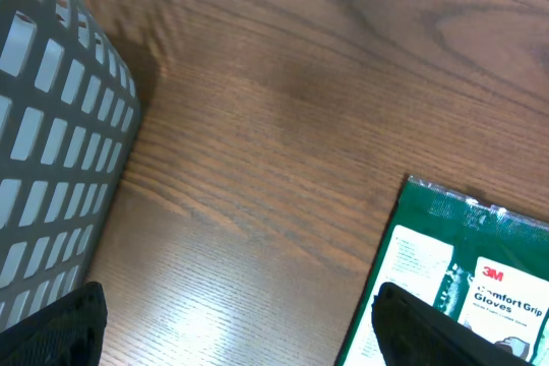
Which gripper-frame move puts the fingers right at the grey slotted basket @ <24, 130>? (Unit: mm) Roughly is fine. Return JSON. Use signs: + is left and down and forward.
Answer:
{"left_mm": 102, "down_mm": -25, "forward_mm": 83}
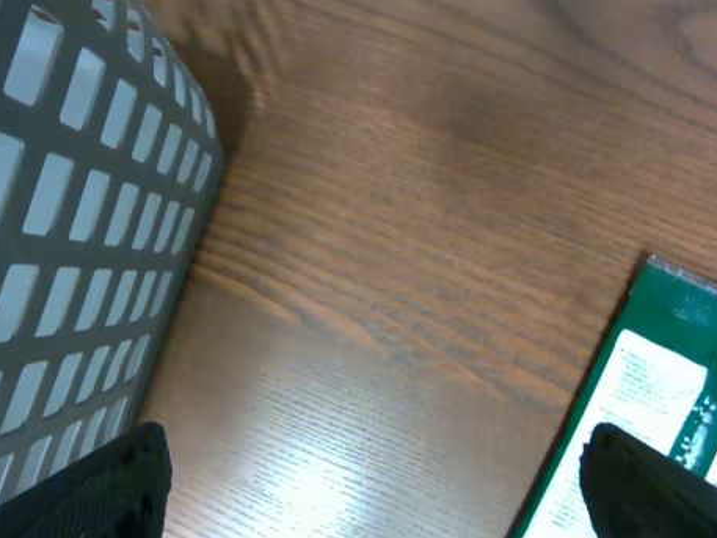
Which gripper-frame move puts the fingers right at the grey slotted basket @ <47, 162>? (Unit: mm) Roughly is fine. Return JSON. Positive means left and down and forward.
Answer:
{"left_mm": 100, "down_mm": -34, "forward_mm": 84}
